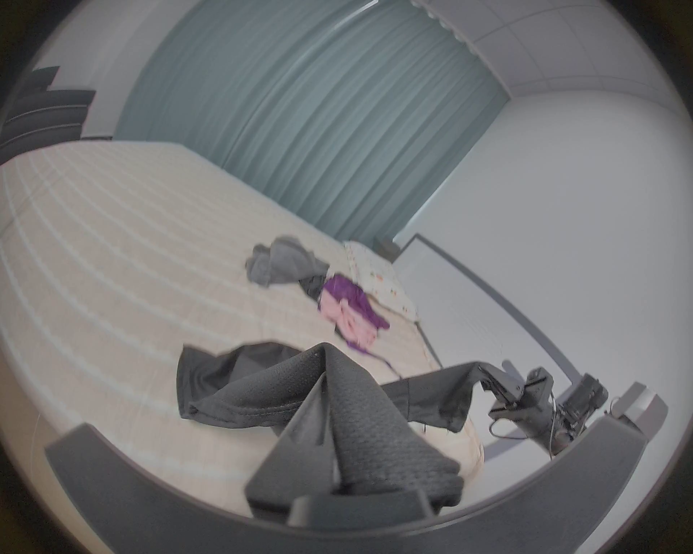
What's nearer the camera in this picture, pixel (251, 272) or pixel (336, 116)?

Pixel (251, 272).

Need depth of pixel (366, 117) from the camera.

125.4 centimetres.

How far does the camera sit from pixel (350, 264)?

116.9 centimetres.

